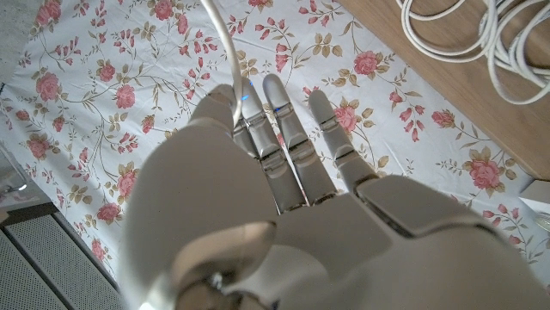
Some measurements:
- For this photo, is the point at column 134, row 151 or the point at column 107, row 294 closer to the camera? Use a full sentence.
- Comparing the point at column 134, row 151 with the point at column 107, row 294, the nearer to the camera is the point at column 134, row 151.
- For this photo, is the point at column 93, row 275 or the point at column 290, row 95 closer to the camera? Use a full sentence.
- Comparing the point at column 93, row 275 with the point at column 290, row 95, the nearer to the camera is the point at column 290, row 95.
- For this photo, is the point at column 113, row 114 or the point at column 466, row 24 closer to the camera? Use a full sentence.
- Comparing the point at column 113, row 114 with the point at column 466, row 24, the nearer to the camera is the point at column 466, row 24.
